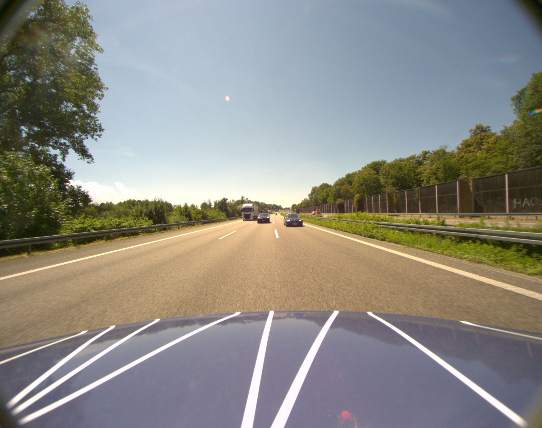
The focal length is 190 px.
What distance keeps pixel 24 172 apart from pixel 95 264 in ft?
27.7

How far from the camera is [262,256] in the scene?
24.3 feet

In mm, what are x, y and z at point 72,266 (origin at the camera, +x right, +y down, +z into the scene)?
(-7076, 1777, 6742)

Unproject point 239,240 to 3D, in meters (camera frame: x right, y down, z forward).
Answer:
(-2.03, 1.52, 11.89)

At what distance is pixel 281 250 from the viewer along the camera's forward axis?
8.50 meters

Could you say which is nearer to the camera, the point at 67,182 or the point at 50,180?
the point at 50,180

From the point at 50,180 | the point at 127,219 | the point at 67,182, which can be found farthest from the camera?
the point at 67,182

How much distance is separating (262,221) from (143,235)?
16083 millimetres

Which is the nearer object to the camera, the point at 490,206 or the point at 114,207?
the point at 114,207

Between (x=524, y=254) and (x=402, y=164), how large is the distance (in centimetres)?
6634

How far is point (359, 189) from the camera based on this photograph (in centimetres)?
5717

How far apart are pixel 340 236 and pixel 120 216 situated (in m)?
20.7

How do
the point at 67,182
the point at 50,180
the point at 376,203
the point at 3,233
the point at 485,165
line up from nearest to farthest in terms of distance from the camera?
the point at 3,233 → the point at 50,180 → the point at 67,182 → the point at 485,165 → the point at 376,203

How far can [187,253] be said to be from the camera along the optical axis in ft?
27.1

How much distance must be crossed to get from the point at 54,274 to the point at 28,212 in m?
8.15

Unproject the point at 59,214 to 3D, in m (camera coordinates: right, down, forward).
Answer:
(-12.57, -0.12, 11.25)

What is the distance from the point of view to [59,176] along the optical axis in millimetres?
25993

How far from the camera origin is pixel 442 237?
7.58 meters

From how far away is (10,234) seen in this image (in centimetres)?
986

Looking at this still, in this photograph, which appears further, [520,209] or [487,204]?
[487,204]

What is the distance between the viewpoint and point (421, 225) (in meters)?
8.94

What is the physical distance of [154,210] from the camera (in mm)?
22249

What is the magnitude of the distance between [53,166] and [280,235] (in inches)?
1383
